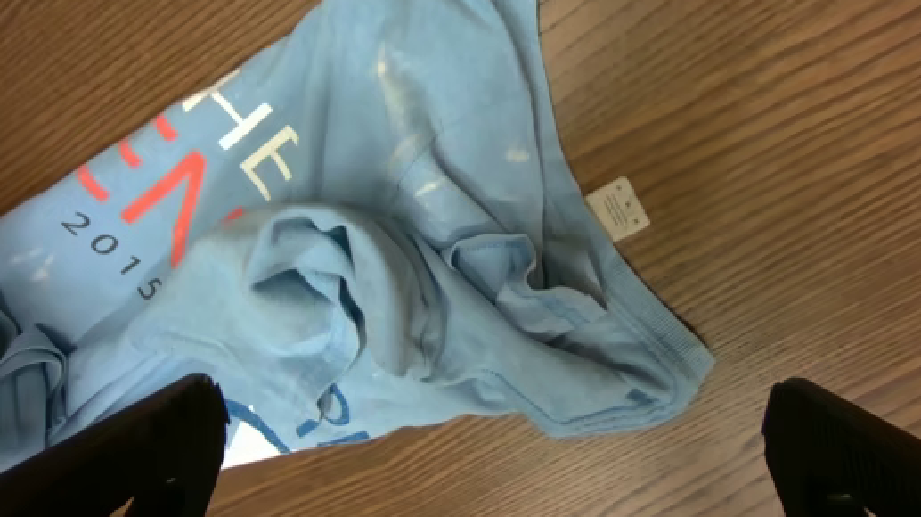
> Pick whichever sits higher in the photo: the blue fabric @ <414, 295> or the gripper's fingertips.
The blue fabric @ <414, 295>.
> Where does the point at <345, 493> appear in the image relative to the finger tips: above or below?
Below.
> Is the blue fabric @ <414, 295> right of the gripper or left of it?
Left.
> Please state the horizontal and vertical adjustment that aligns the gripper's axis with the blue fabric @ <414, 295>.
Left 1.3 inches / down 2.5 inches.
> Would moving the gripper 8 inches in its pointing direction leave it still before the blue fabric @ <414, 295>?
Nope.
